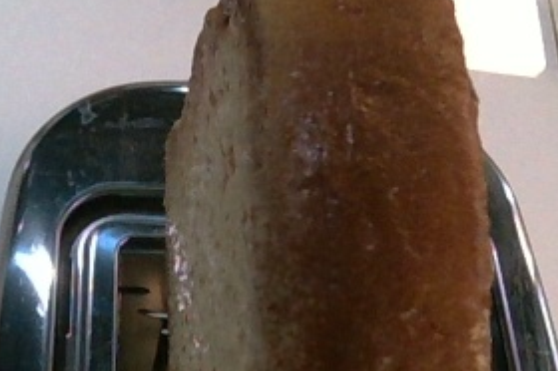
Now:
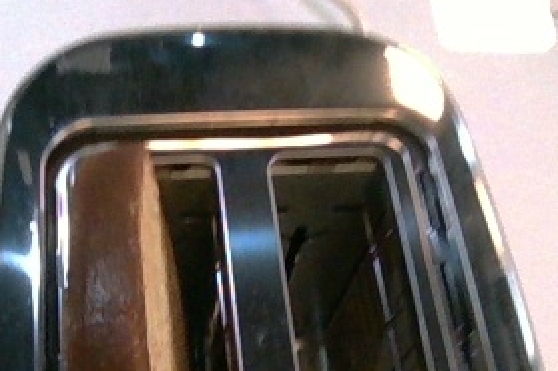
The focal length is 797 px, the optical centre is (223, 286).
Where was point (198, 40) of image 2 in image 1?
hidden
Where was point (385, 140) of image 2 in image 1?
hidden
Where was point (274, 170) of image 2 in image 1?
hidden
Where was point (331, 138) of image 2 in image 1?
hidden
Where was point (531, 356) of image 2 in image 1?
out of view
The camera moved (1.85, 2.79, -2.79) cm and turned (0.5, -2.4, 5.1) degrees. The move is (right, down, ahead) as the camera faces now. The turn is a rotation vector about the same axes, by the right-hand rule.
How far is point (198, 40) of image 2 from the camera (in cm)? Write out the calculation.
Match in image 1: hidden, so can't triangulate
Depth by eye ≈ 26.1 cm
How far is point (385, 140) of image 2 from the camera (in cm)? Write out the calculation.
Match in image 1: hidden, so can't triangulate
Depth by eye ≈ 25.4 cm
